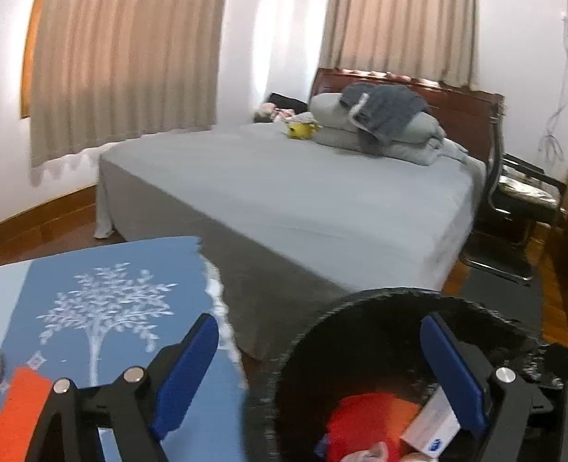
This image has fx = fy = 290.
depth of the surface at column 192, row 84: 2.11m
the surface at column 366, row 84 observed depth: 1.39m
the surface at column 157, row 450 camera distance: 0.05m
